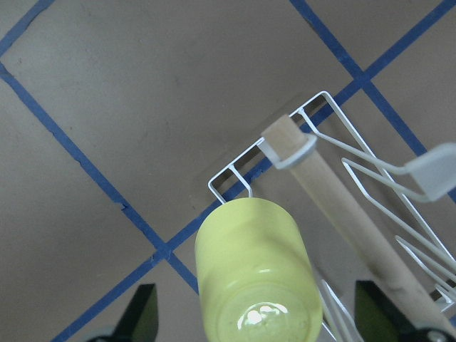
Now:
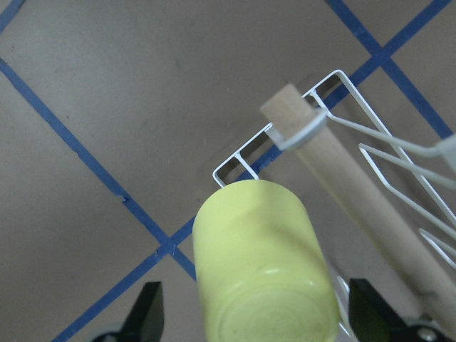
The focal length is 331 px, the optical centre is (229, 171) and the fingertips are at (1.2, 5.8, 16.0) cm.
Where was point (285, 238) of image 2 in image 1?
[276, 244]
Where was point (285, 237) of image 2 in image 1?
[277, 244]
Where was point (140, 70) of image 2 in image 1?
[141, 86]
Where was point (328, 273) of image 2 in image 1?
[313, 276]
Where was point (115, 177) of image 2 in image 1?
[115, 186]
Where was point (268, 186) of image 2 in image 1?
[263, 202]
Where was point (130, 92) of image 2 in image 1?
[132, 106]
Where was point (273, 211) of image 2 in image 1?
[266, 223]
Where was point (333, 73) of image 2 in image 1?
[320, 94]
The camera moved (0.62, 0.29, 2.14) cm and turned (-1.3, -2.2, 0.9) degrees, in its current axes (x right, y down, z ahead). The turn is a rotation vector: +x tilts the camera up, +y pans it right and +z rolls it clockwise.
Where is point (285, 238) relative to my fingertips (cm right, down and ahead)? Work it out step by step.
Same point in image 1: (276, 244)
Lens distortion: small
With the camera's turn undone = (276, 244) rotated by (1.3, 2.2, -0.9) degrees = (290, 236)
Disparity in x = 290 - 285 = 5 px, too small to triangulate
Estimated depth ≈ 15.1 cm
Right of the camera = (x - centre x) * depth / focal length = (285 - 229) * 15.1 / 331 = 2.6 cm
Down from the camera = (y - centre y) * depth / focal length = (238 - 171) * 15.1 / 331 = 3.1 cm
From the fingertips = (right, down, depth) - fingertips = (2.6, 3.1, 15.1) - (1.2, 5.8, 16.0) = (1.4, -2.7, -0.9) cm
Is that point where the fingertips would close? no
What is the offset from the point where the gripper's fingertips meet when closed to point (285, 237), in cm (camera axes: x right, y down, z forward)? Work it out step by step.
Same point in image 1: (277, 244)
Lens distortion: small
With the camera's turn undone = (277, 244) rotated by (1.3, 2.2, -0.9) degrees = (291, 236)
Disparity in x = 291 - 285 = 6 px, too small to triangulate
Estimated depth ≈ 15.2 cm
Right of the camera = (x - centre x) * depth / focal length = (285 - 229) * 15.2 / 331 = 2.6 cm
Down from the camera = (y - centre y) * depth / focal length = (237 - 171) * 15.2 / 331 = 3.0 cm
From the fingertips = (right, down, depth) - fingertips = (2.6, 3.0, 15.2) - (1.2, 5.8, 16.0) = (1.4, -2.8, -0.8) cm
Is that point where the fingertips would close? no
